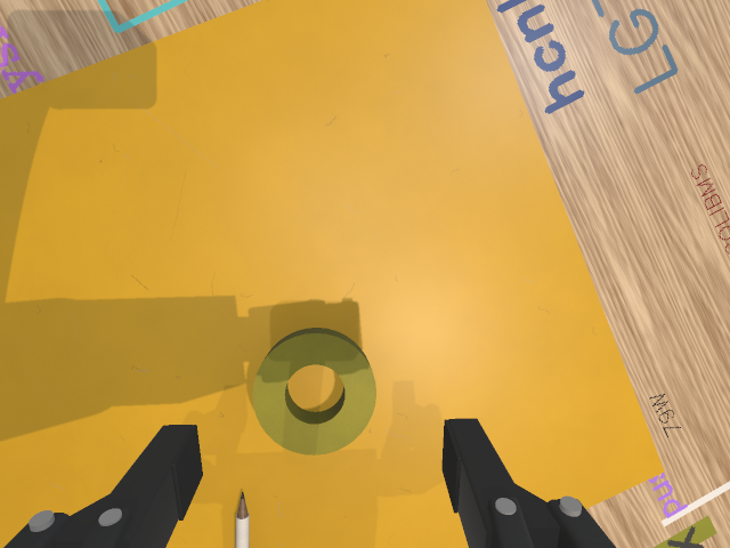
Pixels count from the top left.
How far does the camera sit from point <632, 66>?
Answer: Roughly 26.7 cm.
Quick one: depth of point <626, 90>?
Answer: 26.7 cm or so.
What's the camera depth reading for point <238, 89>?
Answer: That's 24.9 cm.
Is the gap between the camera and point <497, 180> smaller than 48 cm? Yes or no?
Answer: yes
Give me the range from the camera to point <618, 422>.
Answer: 27.5 cm.
